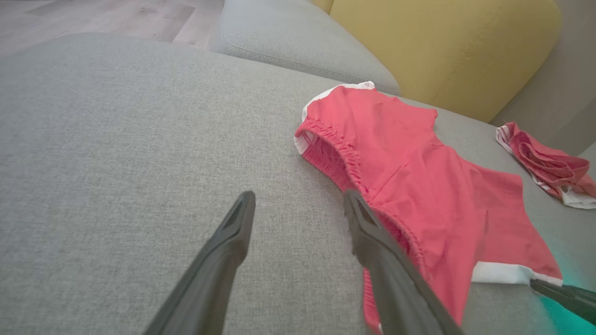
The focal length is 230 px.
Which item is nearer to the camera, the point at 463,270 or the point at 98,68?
the point at 463,270

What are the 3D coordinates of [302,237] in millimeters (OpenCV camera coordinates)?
(4, 44, 169)

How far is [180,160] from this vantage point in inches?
7.14

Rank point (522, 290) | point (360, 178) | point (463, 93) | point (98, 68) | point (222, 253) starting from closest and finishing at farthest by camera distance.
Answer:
point (222, 253), point (360, 178), point (522, 290), point (98, 68), point (463, 93)

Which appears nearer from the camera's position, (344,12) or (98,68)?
(98,68)

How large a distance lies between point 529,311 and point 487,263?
0.199ft

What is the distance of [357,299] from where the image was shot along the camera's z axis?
6.08 inches

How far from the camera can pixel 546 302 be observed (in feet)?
0.667

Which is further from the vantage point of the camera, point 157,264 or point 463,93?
point 463,93

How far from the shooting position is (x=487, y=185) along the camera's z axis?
10.54 inches

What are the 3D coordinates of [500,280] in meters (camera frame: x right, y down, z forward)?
(0.181, 0.092, 0.195)

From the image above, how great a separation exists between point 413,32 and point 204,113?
31.51 inches

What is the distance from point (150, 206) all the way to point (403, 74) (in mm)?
836

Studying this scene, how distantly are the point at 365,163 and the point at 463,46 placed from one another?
24.85 inches

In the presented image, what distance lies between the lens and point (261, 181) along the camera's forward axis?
190mm

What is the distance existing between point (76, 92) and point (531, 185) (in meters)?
0.594

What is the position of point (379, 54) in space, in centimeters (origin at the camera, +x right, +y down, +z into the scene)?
(31.8, -48.1, 87.6)

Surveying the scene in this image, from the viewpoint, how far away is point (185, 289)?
0.061 metres

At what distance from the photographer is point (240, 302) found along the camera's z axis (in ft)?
0.439

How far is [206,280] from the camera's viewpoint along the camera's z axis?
0.212 feet

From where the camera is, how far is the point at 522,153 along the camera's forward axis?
0.375 m

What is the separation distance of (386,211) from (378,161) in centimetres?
5.1

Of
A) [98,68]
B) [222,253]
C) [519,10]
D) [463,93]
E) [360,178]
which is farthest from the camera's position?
[463,93]
